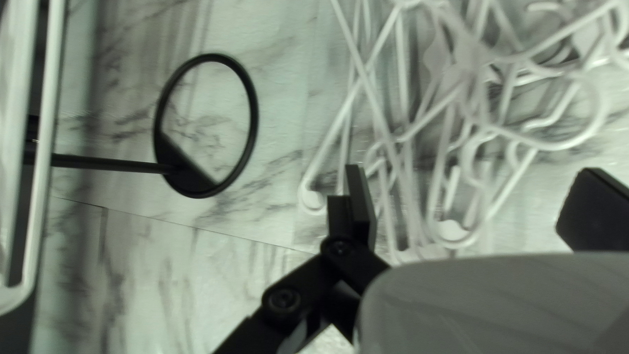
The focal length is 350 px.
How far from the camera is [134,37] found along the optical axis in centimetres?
47.7

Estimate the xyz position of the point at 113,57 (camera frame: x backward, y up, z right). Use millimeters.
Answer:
(-500, 179, -280)

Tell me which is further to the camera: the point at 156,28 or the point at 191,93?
the point at 156,28

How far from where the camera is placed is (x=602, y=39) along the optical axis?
0.214m

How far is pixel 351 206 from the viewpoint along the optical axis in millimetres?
121

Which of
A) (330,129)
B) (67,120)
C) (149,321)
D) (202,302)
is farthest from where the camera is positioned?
(67,120)

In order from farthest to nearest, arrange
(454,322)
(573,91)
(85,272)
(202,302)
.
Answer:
(85,272) > (202,302) > (573,91) > (454,322)

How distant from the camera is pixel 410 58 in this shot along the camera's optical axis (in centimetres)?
28.0

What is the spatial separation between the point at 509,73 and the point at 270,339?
235 millimetres

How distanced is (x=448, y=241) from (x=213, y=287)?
0.251m

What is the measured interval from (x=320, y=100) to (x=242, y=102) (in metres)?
0.095

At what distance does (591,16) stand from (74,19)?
2.171ft

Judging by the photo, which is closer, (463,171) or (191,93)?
(463,171)

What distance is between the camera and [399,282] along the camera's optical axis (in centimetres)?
7.9

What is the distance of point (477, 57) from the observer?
0.252m

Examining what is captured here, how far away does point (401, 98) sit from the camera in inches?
10.99

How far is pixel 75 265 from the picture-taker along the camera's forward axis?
0.521 m

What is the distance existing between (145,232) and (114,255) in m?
0.071

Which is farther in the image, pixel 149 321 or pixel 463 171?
pixel 149 321

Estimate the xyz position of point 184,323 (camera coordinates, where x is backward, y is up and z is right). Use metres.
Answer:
(-0.403, -0.154, -0.146)

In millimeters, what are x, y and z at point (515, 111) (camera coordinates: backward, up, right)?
(-239, 50, 133)

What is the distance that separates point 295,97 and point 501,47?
0.568ft

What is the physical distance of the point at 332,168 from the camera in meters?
0.313
